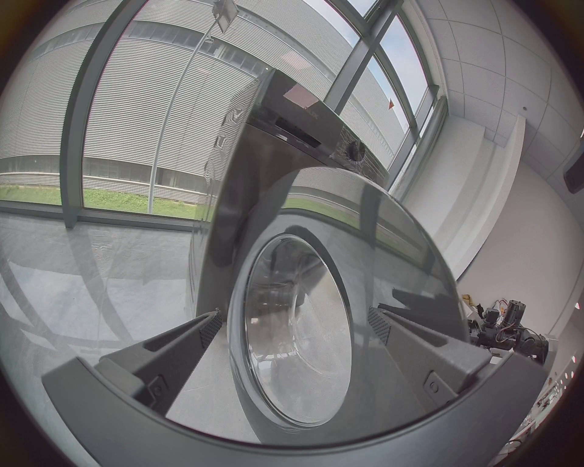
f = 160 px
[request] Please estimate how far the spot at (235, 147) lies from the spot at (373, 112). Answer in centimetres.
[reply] 156.7 cm
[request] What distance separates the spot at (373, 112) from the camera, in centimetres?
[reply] 114.0 cm
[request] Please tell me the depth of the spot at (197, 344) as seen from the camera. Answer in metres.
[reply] 0.067 m
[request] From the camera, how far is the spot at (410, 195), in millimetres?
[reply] 2004 mm
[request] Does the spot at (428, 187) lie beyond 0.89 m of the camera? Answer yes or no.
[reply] yes
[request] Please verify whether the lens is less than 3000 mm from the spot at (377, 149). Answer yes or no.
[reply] yes
